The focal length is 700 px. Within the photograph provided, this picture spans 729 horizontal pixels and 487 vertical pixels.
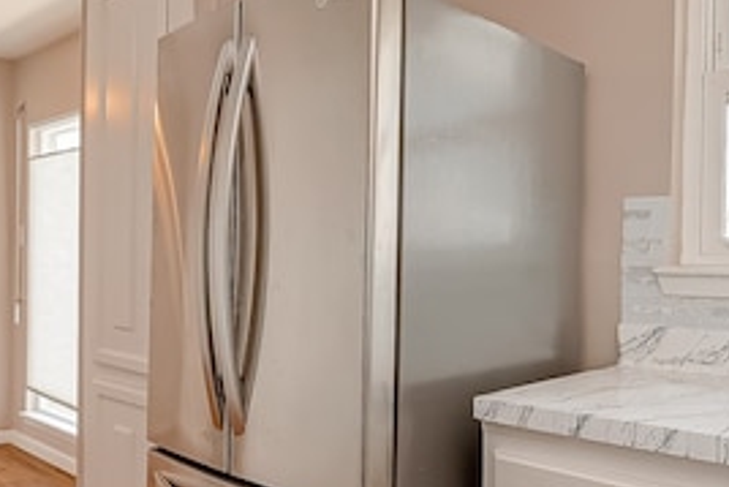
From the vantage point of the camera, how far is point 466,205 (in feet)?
4.93

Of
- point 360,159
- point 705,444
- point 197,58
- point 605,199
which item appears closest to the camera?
point 705,444

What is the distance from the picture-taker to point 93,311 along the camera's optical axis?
2.51 m

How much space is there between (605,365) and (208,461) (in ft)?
3.54

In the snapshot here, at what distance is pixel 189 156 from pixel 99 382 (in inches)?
46.4

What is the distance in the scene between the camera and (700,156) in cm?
183

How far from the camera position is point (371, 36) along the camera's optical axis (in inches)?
51.4

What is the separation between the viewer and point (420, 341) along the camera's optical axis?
137 cm

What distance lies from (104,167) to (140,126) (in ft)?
0.89

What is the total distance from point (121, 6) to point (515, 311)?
173cm

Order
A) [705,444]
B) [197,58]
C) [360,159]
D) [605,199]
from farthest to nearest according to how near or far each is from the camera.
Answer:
[605,199] > [197,58] > [360,159] > [705,444]

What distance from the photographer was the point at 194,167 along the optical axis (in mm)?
1633

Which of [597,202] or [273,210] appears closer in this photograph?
[273,210]

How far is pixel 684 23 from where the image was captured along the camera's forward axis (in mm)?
1837

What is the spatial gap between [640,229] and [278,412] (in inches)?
42.7

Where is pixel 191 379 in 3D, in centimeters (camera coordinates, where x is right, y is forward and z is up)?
(-40, 163, -32)

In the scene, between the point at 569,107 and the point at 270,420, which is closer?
the point at 270,420

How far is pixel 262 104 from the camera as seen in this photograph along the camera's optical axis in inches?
58.3

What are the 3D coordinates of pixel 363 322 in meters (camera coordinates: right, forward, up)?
(0.00, 1.28, -0.15)

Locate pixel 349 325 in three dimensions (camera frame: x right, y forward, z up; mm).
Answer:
(-30, 1303, -153)

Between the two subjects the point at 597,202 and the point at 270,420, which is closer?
the point at 270,420

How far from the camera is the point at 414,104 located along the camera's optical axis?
1375 mm

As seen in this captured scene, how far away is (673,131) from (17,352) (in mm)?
4439
